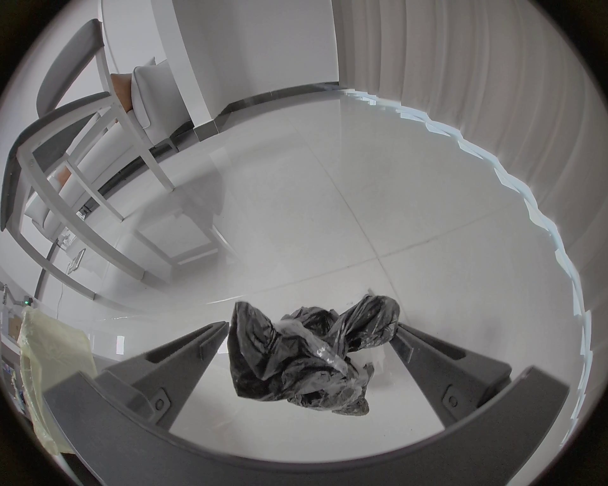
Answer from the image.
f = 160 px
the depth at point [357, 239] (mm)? I'd estimate 282 mm.
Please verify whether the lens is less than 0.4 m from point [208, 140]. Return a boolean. False
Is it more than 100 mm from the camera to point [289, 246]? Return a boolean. True
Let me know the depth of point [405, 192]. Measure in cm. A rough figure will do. I'd estimate 34 cm.
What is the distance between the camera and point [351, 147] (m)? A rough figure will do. Close to 0.48 m.
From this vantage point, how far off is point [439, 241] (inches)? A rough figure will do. About 10 in from the camera.
